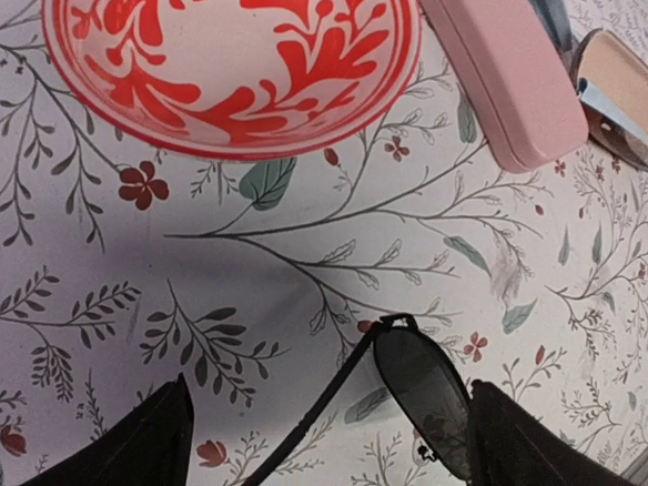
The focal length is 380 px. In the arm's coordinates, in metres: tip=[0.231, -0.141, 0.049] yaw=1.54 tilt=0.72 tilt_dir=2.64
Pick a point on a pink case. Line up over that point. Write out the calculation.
Pink case: at (512, 72)
Where the gripper would land: (284, 370)
Gap right in the picture ~ 0.104 m
Gap up in the picture ~ 0.134 m
Picture right, in the arm's axes = (cos(yaw), sin(yaw)) = (cos(1.54), sin(1.54)) = (0.031, 1.000)
Picture up, in the arm's axes = (-sin(yaw), cos(yaw)) = (-1.000, 0.031)
Move = gap right * picture right + gap up * picture up = 0.104 * (0.031, 1.000) + 0.134 * (-1.000, 0.031) = (-0.131, 0.108) m
Target = tip + move = (0.231, -0.141) + (-0.131, 0.108) = (0.100, -0.033) m
Length of the move = sqrt((-0.131)**2 + 0.108**2) = 0.170 m
Lined up before moving (within 0.02 m)? 0.170 >= 0.02, so no
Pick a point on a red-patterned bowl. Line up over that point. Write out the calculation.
Red-patterned bowl: at (218, 56)
Where the gripper would land: (284, 370)
Gap right in the picture ~ -0.034 m
Gap up in the picture ~ 0.116 m
Picture right, in the arm's axes = (cos(yaw), sin(yaw)) = (cos(1.54), sin(1.54)) = (0.031, 1.000)
Picture up, in the arm's axes = (-sin(yaw), cos(yaw)) = (-1.000, 0.031)
Move = gap right * picture right + gap up * picture up = -0.034 * (0.031, 1.000) + 0.116 * (-1.000, 0.031) = (-0.117, -0.030) m
Target = tip + move = (0.231, -0.141) + (-0.117, -0.030) = (0.114, -0.171) m
Length of the move = sqrt((-0.117)**2 + (-0.030)**2) = 0.121 m
Lined up before moving (within 0.02 m)? 0.121 >= 0.02, so no
